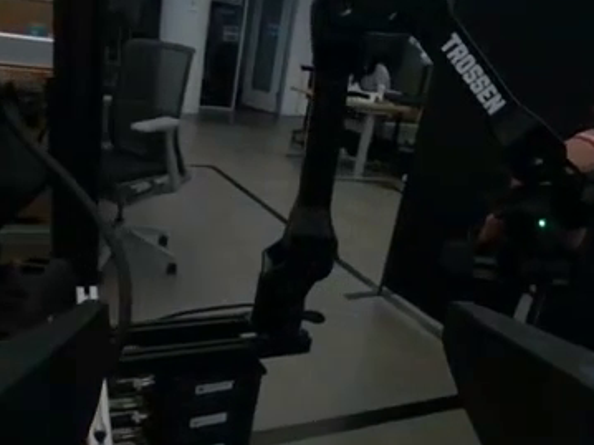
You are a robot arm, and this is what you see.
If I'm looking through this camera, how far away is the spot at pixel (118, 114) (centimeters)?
251 centimeters
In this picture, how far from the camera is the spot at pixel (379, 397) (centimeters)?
204 centimeters
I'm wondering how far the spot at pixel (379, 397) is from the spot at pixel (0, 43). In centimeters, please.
188 centimeters
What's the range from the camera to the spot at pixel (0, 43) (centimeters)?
178 centimeters
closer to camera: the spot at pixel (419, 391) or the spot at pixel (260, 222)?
the spot at pixel (419, 391)
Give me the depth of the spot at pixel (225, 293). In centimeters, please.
257 centimeters
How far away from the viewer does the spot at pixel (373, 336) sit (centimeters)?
249 centimeters
